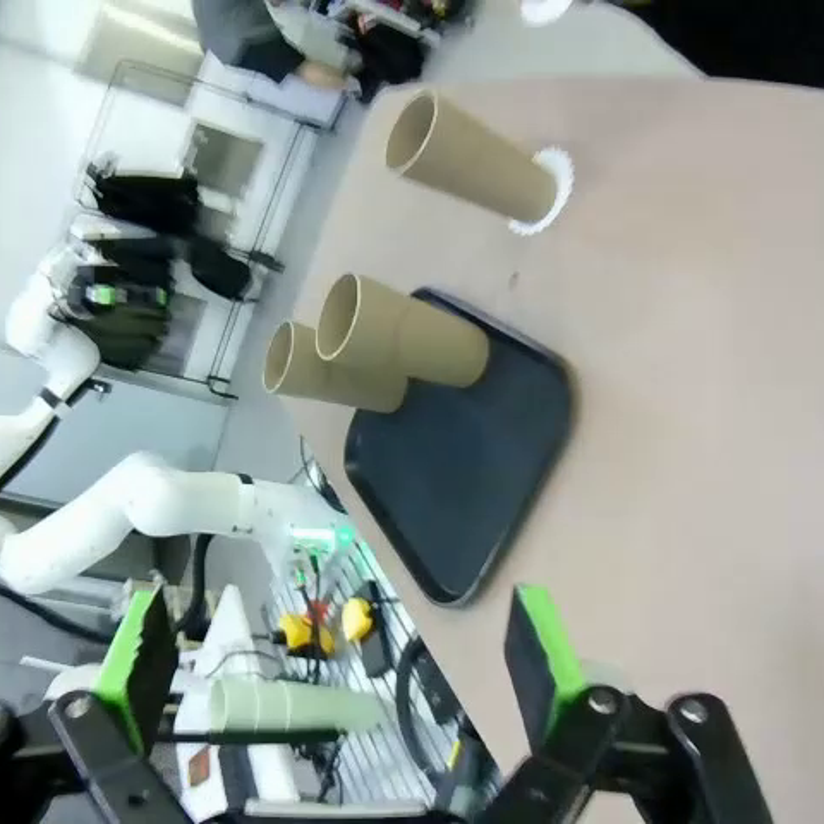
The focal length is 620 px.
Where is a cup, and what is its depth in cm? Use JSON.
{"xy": [376, 330], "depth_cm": 54.1}
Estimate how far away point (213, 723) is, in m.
0.790
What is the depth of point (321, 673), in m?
1.065
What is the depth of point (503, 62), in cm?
215.8
